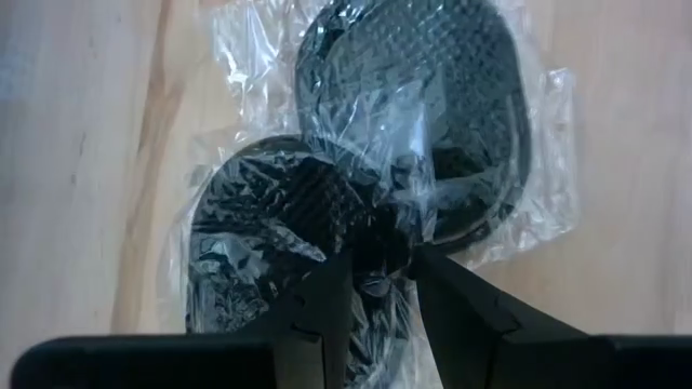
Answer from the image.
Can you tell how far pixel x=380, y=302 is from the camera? roughly 0.109 m
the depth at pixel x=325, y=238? roughly 0.110 m
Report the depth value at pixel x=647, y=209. roughly 0.111 m
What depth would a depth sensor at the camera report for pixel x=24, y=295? roughly 0.126 m
